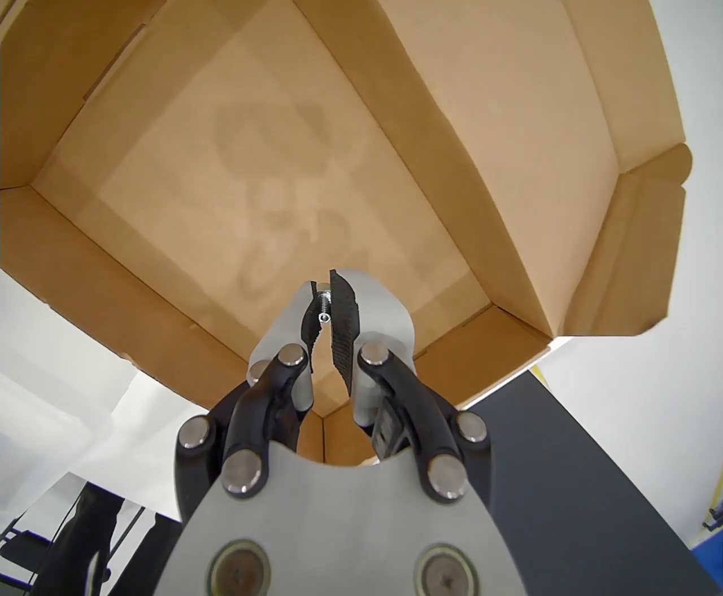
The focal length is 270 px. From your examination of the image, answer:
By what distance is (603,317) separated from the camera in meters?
0.171

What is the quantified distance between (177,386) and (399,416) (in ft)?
0.528

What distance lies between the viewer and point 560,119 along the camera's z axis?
0.172 m

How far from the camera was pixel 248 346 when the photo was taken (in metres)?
0.235

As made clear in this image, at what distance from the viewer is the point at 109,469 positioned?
0.297m

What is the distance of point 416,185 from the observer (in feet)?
0.635

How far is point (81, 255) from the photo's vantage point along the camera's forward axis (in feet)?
0.563

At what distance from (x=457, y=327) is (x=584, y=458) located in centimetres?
69.7

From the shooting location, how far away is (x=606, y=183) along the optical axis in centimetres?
22.1

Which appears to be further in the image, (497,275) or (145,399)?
(145,399)

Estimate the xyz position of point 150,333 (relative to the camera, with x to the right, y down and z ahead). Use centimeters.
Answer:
(-13.1, 3.0, 18.1)

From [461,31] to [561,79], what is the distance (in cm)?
11.5

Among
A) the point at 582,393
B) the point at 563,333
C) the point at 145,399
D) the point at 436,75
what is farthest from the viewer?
the point at 582,393

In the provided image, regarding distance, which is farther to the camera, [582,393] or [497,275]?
[582,393]

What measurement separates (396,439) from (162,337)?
0.179 meters

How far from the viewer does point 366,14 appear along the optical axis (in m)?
0.112

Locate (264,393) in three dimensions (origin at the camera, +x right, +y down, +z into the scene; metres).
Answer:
(-0.023, 0.029, 0.075)

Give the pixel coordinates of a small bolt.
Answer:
(325, 307)
